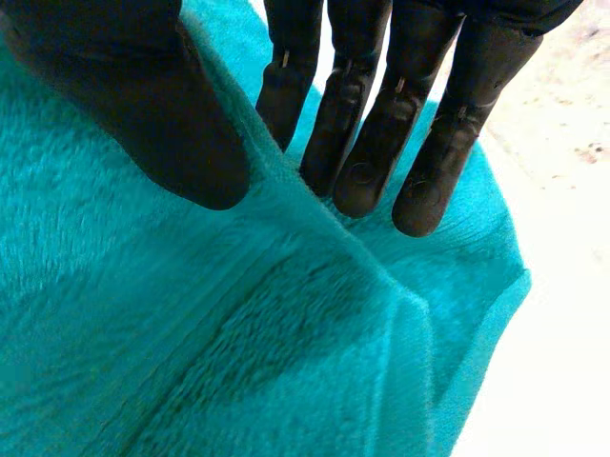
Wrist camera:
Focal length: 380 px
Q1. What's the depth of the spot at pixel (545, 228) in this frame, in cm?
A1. The spot at pixel (545, 228) sits about 39.9cm away.

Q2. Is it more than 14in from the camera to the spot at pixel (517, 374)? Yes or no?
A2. no

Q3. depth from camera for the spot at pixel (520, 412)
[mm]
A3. Approximately 184mm.

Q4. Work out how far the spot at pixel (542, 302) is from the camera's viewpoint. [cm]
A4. It's 27.9cm away.

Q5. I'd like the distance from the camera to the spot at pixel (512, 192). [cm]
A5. Its depth is about 40.8cm.

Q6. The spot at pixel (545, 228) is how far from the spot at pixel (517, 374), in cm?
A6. About 25.6cm, straight-line.

